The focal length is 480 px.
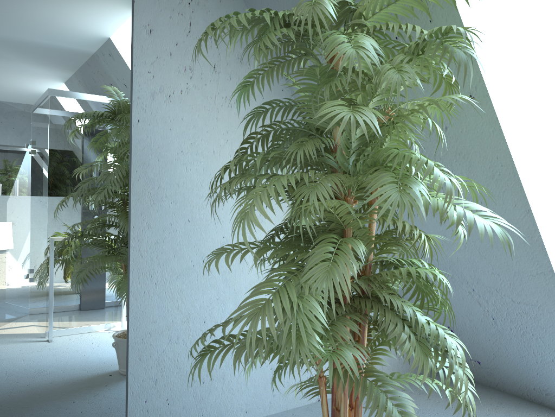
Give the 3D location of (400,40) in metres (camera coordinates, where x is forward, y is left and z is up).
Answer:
(2.00, -0.51, 0.70)

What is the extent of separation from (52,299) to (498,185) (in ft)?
6.52

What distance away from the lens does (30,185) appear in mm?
1991

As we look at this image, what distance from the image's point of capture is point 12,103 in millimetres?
1950

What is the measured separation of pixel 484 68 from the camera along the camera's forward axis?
1.85 metres

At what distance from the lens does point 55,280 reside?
2.05 metres

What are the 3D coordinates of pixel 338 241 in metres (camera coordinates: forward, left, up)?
(1.35, -0.17, -0.09)

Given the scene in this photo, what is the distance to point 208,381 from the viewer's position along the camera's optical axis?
8.04 ft

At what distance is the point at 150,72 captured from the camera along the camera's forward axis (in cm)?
225

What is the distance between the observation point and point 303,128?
163cm

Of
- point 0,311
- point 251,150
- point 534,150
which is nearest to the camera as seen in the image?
point 251,150

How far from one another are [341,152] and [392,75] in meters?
0.33

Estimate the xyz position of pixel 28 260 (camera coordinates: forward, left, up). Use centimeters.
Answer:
(199, 103, -22)

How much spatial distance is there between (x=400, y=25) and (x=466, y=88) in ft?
2.20

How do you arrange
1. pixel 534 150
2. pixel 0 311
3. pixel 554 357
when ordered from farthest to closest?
pixel 554 357 → pixel 534 150 → pixel 0 311

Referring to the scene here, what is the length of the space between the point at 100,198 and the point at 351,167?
4.06 feet

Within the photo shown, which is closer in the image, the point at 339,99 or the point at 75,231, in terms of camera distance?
the point at 339,99

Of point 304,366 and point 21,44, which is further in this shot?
point 304,366

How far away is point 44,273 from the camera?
203 cm

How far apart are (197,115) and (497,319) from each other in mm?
1964

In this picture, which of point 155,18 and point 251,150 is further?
point 155,18

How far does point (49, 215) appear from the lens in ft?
6.67

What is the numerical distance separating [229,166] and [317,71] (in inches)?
15.1
